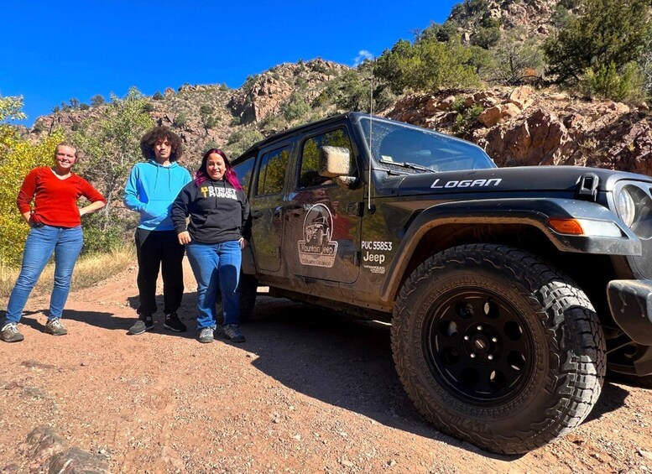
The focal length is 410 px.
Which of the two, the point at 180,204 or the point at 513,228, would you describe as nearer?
the point at 513,228

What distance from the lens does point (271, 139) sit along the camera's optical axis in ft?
13.5

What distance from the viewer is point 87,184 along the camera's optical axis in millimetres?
3928

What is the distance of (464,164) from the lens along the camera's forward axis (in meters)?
3.31

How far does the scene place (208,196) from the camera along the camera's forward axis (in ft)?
12.0

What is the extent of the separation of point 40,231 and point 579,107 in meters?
13.1

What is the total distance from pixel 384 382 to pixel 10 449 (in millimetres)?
2002

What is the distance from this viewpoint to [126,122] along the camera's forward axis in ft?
72.0

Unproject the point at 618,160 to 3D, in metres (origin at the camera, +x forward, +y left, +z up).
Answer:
(9.38, -6.75, 1.77)

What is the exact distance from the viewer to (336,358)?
3201 millimetres

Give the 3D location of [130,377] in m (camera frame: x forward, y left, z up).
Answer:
(2.65, 1.28, -0.92)

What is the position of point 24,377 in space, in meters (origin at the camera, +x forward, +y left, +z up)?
(2.56, 1.90, -0.89)

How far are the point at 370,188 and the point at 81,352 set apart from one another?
8.45ft

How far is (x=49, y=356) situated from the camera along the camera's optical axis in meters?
3.04

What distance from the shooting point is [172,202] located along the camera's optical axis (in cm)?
396

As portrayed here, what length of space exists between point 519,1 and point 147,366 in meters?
53.0

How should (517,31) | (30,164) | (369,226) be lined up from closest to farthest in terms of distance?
(369,226) < (30,164) < (517,31)

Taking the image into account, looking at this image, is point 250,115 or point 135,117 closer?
point 135,117

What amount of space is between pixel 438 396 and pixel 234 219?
95.2 inches

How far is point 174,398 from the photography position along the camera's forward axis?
2.33 meters

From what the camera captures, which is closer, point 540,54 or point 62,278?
point 62,278

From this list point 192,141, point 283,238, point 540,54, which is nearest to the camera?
point 283,238

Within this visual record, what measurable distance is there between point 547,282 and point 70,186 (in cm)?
390
